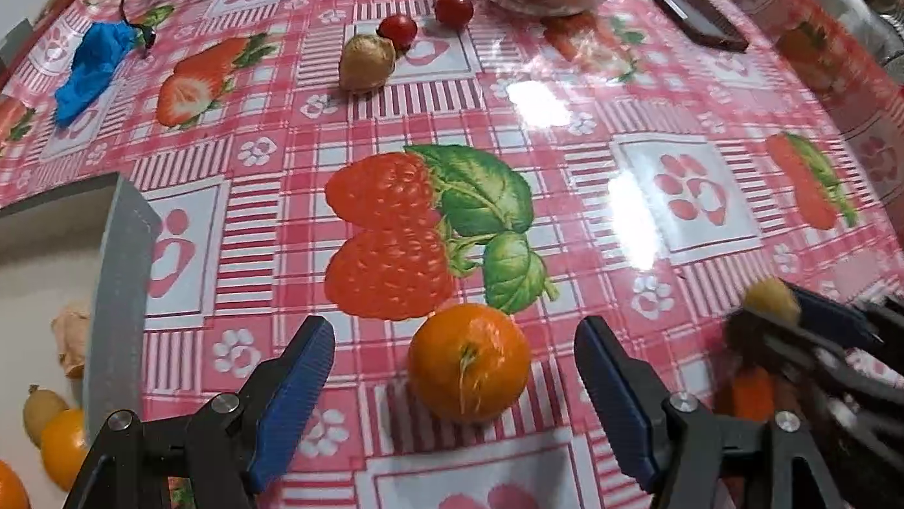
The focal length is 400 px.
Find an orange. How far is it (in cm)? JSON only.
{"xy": [468, 354], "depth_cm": 9.8}
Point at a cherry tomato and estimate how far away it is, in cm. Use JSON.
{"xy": [454, 8], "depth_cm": 21.6}
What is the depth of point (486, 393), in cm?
9.7
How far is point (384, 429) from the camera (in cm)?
11.2
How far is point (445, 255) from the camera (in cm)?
14.6
